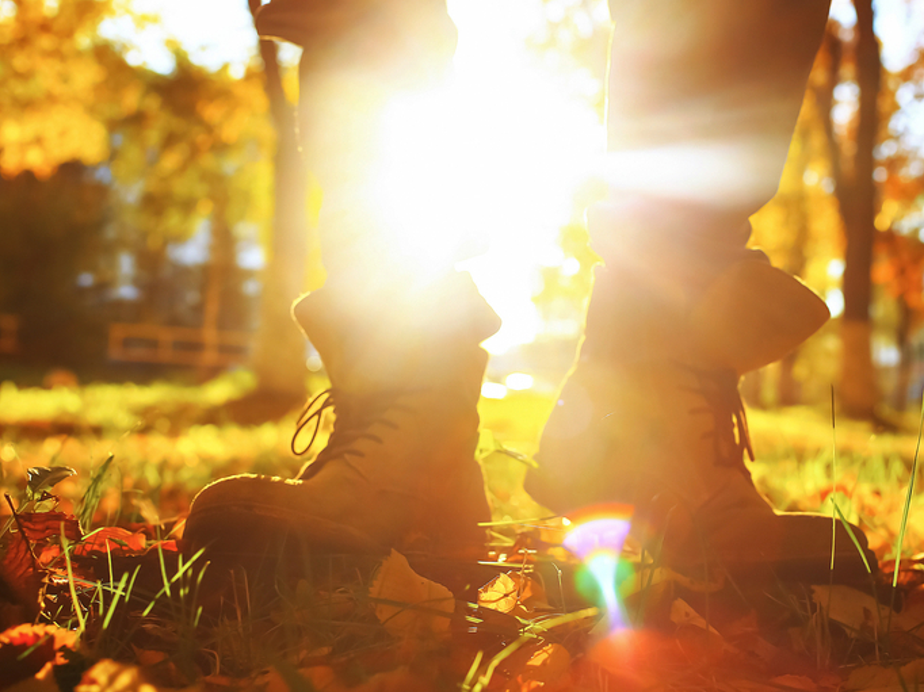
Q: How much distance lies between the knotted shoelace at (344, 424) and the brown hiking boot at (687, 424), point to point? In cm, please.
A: 27.5
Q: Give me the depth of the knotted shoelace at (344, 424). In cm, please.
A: 68.0
